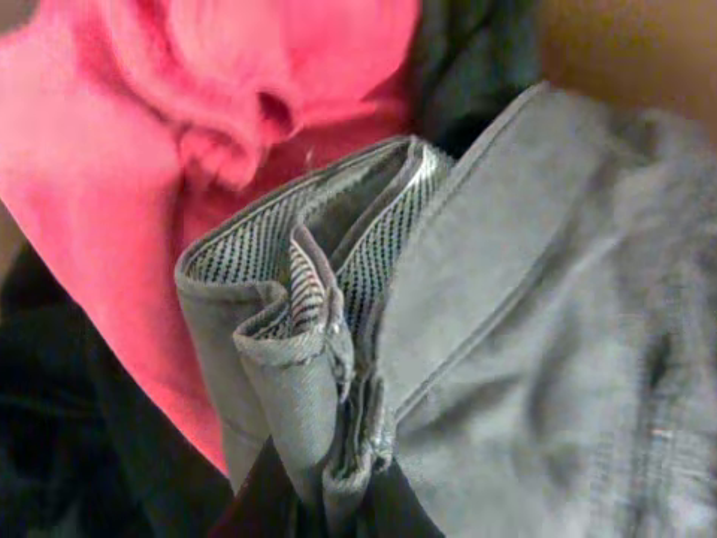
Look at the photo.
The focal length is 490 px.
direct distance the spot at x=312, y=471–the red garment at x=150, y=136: 10 centimetres
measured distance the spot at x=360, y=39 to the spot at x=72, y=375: 14 centimetres
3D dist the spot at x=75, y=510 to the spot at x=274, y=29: 15 centimetres
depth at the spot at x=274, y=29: 14 centimetres
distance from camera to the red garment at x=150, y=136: 13 centimetres
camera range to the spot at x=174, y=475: 13 centimetres
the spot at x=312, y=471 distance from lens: 7 centimetres
